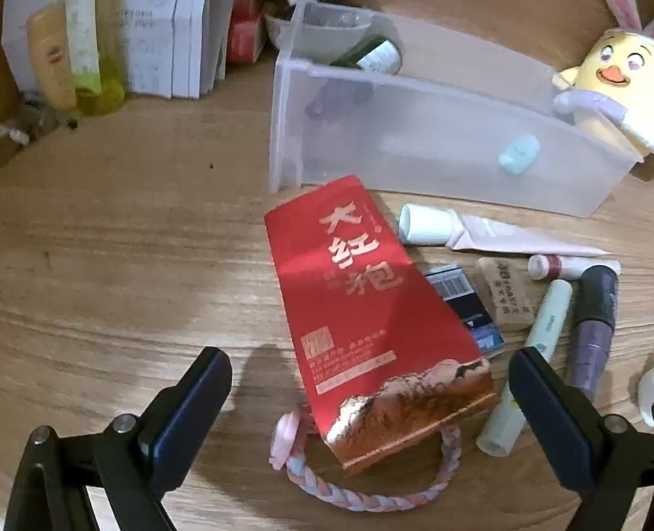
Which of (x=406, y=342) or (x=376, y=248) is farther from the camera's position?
(x=376, y=248)

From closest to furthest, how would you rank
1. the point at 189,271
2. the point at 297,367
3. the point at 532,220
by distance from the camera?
the point at 297,367
the point at 189,271
the point at 532,220

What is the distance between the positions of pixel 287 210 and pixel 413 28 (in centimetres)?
20.9

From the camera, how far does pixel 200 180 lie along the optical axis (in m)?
0.19

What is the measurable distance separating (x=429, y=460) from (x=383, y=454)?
0.127 ft

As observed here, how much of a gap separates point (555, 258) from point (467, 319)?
0.08m

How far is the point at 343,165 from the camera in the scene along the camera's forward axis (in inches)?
7.26

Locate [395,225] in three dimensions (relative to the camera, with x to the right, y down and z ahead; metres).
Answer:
(0.038, -0.022, 0.191)

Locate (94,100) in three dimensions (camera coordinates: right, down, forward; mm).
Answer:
(-196, -130, 214)

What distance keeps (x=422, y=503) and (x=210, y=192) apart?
0.605 feet

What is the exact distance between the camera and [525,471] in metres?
0.11

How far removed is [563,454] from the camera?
0.198 feet

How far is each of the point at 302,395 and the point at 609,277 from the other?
0.18 m

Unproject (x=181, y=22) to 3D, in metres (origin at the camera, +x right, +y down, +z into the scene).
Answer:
(-0.113, -0.173, 0.191)

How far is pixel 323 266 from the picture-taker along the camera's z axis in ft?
0.48

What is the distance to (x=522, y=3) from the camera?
282 mm

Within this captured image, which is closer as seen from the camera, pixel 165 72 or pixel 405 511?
pixel 405 511

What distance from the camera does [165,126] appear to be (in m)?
0.22

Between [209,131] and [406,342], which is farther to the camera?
[209,131]

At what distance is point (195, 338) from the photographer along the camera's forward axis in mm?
137

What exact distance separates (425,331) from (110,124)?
269 millimetres

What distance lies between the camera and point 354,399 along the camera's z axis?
0.10m

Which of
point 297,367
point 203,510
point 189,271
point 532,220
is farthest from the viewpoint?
point 532,220
